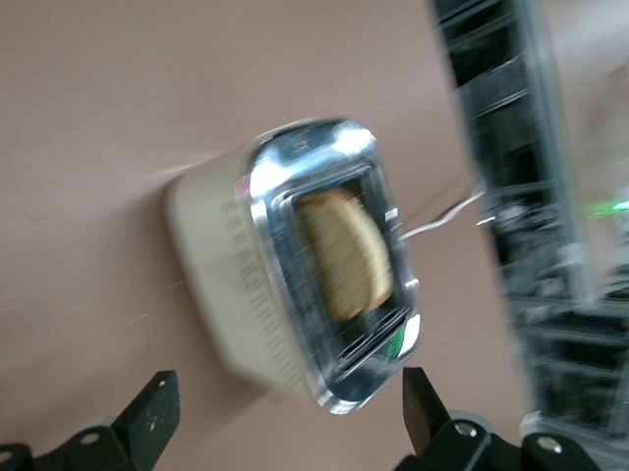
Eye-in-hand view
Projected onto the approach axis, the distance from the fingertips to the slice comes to 135 mm.
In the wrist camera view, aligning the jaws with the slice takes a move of 34 mm right and 31 mm up.
